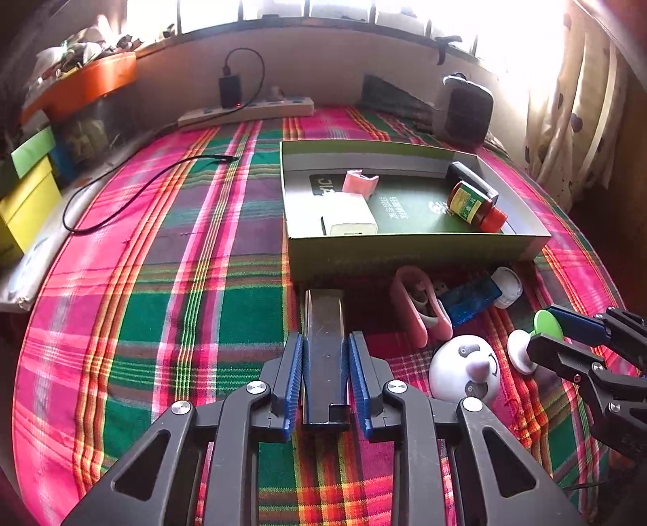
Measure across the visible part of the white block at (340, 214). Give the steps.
Physical span ≈ 3.4 cm
Edge pixels: (322, 214), (372, 214)
Span in pixels = 372 − 322 = 50 px
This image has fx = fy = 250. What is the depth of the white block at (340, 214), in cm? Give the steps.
Depth = focal length × physical span ÷ span in pixels = 250 × 3.4 ÷ 50 = 17.0 cm
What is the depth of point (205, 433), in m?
0.062
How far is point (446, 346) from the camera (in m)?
0.120
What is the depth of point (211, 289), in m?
0.147
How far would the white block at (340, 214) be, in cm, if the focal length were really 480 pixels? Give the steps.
Depth = focal length × physical span ÷ span in pixels = 480 × 3.4 ÷ 50 = 32.6 cm
